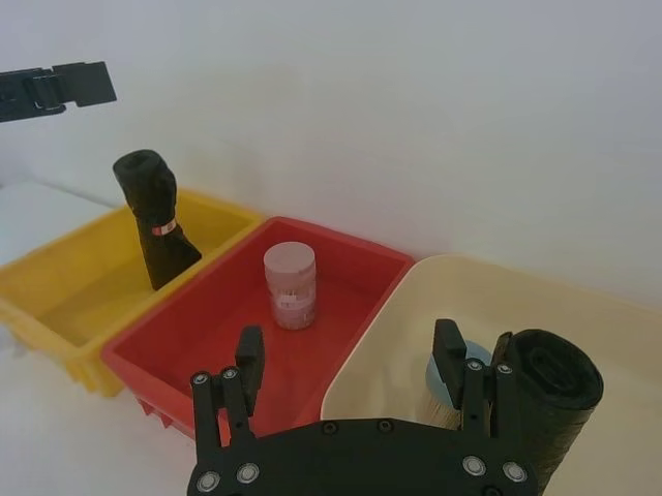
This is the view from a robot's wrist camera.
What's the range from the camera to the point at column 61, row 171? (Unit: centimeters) 67.1
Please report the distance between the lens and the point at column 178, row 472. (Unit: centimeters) 31.2
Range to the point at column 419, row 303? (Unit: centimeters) 41.1
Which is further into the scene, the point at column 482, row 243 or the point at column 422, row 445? point at column 482, row 243
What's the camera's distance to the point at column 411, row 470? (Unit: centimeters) 9.8
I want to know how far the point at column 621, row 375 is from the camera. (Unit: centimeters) 36.7
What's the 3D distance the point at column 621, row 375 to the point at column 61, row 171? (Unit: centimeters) 81.5
